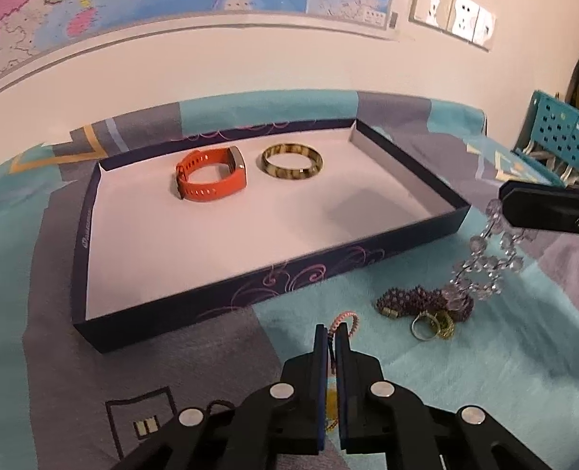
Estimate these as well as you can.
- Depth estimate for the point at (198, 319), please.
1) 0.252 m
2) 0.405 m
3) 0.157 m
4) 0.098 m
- 3) 0.157 m
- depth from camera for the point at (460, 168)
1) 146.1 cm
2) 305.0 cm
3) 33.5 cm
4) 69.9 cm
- 3) 33.5 cm
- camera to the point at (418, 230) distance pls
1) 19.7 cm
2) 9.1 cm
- 1) 19.7 cm
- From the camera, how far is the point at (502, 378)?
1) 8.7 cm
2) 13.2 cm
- 2) 13.2 cm
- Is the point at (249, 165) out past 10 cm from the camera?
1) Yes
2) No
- 1) Yes
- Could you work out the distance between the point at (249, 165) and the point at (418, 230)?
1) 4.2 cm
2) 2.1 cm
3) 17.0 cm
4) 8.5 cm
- 3) 17.0 cm
